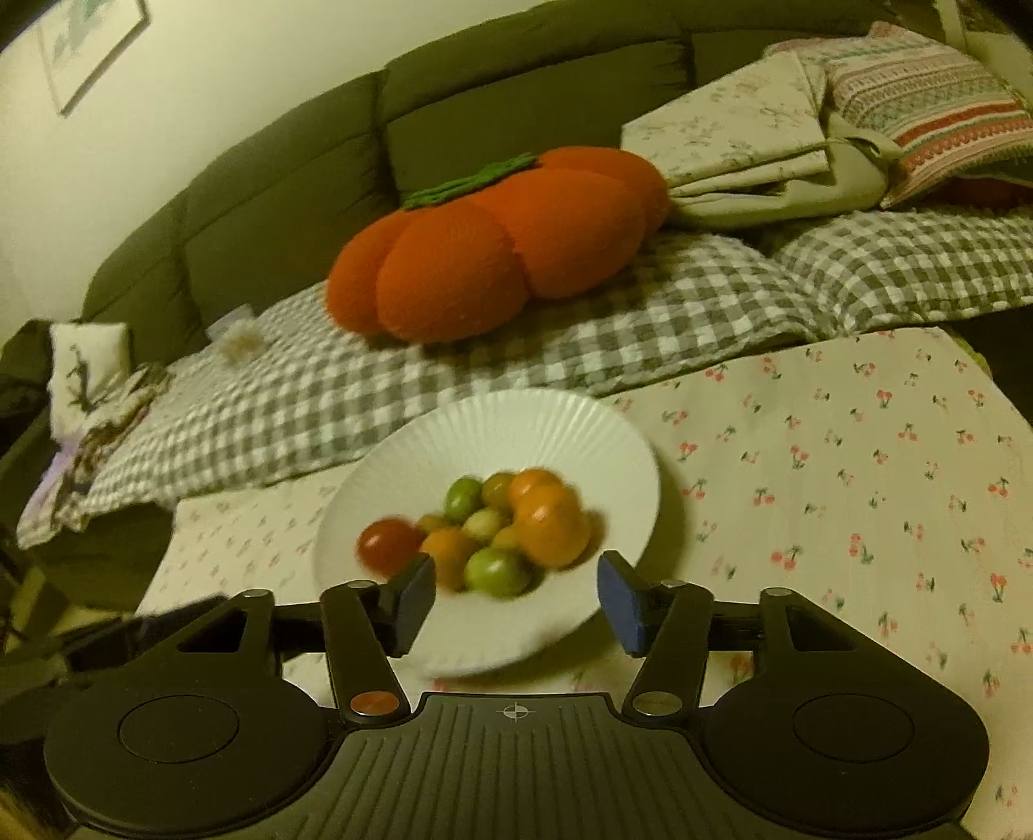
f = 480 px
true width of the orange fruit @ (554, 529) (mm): 36
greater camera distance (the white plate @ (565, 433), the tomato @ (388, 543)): white plate
